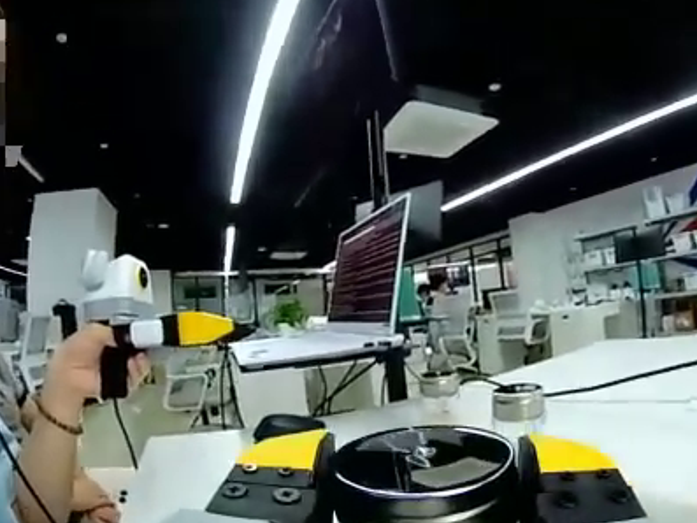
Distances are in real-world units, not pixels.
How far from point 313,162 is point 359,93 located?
264 millimetres

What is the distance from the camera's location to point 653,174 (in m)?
3.636

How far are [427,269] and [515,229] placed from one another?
1446mm

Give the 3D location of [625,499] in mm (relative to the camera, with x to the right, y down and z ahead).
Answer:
(54, 51, 49)

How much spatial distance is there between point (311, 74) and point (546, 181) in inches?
184.19

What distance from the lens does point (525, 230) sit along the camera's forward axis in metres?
4.843

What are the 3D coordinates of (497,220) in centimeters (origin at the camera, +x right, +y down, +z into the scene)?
(211.0, -60.5, 497.0)

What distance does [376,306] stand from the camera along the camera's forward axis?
64.5 centimetres

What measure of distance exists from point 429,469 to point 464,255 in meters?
5.473

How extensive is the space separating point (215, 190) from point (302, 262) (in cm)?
162.3

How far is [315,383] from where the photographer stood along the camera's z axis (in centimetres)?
217.7

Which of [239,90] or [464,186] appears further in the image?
[464,186]

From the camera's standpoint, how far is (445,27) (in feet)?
6.838

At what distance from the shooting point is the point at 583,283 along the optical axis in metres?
4.179

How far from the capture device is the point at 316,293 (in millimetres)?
5230

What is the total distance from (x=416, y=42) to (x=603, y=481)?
273.9cm

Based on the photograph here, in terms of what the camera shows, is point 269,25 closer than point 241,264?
Yes

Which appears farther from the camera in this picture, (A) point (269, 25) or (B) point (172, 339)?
(A) point (269, 25)

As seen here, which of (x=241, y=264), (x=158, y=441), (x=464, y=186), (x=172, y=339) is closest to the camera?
(x=172, y=339)

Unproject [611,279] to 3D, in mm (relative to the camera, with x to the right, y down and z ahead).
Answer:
(3339, 228, 3882)

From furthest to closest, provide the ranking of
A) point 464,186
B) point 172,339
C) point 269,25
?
1. point 464,186
2. point 269,25
3. point 172,339

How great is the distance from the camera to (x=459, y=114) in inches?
111.81

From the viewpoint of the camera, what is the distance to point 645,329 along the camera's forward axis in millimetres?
2899
